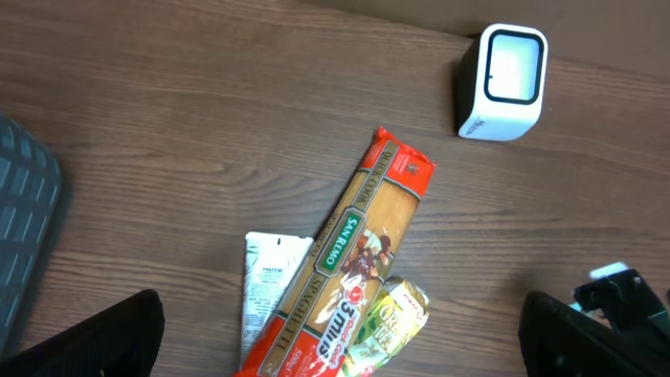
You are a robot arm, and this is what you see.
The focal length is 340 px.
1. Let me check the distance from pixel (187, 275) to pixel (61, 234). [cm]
approximately 14.1 cm
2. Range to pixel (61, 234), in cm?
approximately 35.9 cm
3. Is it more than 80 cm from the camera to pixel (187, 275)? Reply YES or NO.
NO
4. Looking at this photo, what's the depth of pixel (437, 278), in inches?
approximately 15.9 in
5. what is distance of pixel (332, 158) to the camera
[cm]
approximately 42.5 cm
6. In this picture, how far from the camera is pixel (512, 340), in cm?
approximately 9.0 cm
